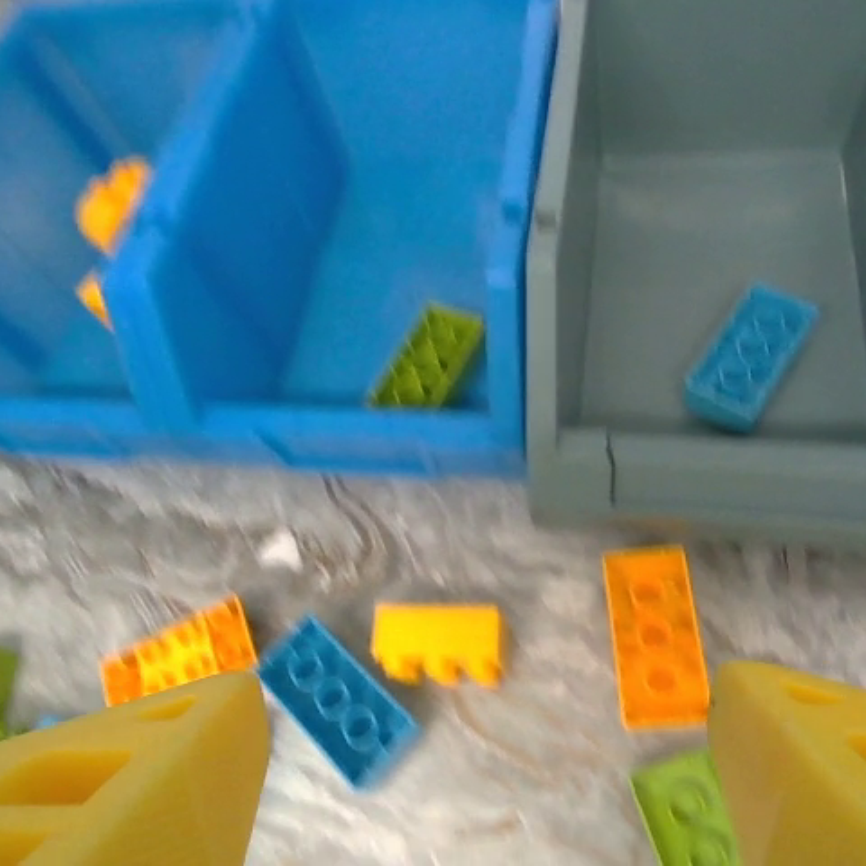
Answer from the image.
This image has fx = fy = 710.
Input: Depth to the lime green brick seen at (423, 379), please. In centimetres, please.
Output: 32.6 cm
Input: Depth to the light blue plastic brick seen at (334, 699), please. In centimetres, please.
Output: 27.1 cm
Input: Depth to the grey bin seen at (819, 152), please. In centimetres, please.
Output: 37.5 cm
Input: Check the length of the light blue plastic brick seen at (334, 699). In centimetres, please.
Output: 6.5 cm
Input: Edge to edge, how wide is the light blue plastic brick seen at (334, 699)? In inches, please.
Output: 1.3 in
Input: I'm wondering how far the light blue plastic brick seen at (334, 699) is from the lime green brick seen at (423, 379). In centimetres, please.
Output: 14.2 cm
